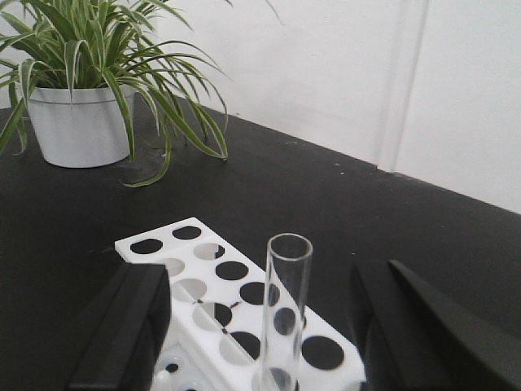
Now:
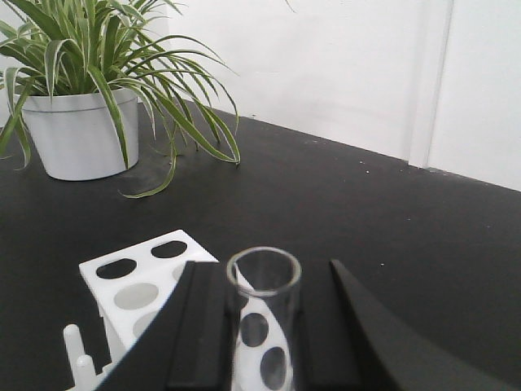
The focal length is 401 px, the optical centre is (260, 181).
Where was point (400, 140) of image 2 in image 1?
[372, 146]
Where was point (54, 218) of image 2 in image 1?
[59, 203]
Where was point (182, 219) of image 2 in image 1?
[179, 208]
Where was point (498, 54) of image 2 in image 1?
[459, 78]
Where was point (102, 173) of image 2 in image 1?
[99, 162]
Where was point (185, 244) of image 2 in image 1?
[199, 229]
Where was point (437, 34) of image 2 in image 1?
[409, 56]
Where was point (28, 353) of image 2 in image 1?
[54, 318]
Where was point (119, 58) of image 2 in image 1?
[119, 56]
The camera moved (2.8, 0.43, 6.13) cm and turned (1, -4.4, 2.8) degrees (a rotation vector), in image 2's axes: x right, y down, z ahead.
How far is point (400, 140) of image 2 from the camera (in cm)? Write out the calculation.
In image 1: (372, 146)
Lens distortion: small
Without the rotation = (372, 146) rotated by (-1, 4.4, -2.8) degrees = (404, 146)
Parallax in y = 146 - 140 = 6 px, too small to triangulate
Depth by eye ≈ 65.2 cm
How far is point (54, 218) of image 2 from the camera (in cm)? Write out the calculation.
In image 1: (59, 203)
Lens distortion: small
Without the rotation = (59, 203) rotated by (-1, 4.4, -2.8) degrees = (97, 218)
Parallax in x = 97 - 54 = 43 px
Pixels from centre = 97 - 260 = -163 px
Depth = (focal length · move right - pixels from centre · move ahead) / parallax = (401 · 2.8 - (-163) · 6.13) / 43 = (1122.8 - (-999.19)) / 43 = 2121.99 / 43 = 49.3 cm
